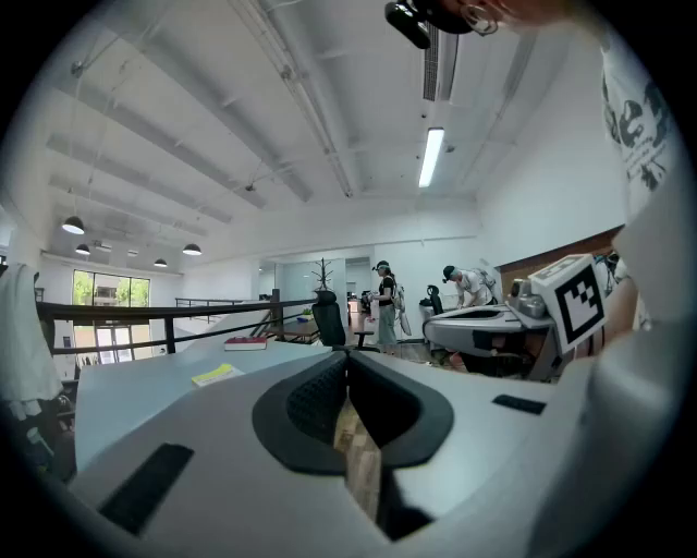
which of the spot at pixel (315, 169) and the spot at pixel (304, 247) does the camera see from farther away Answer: The spot at pixel (304, 247) is further away.
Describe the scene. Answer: A wide fisheye view shows a bright, white-walled room with a high beamed ceiling, hanging lamps and a dark railing. A pale table with a red item and a yellow item on it is just beyond the gripper. People wearing headgear are standing further back, near another workspace on the right.
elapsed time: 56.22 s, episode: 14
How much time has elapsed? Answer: The elapsed time is 56.22 s.
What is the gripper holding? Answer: The gripper doesn't appear to be holding anything.
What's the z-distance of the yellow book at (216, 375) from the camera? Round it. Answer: The depth is 0.5m.
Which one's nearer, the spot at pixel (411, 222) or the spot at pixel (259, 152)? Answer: I'd say the spot at pixel (259, 152).
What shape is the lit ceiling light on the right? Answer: A long, narrow rectangle
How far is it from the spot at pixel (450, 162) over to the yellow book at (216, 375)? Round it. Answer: Straight line: 4.1m.
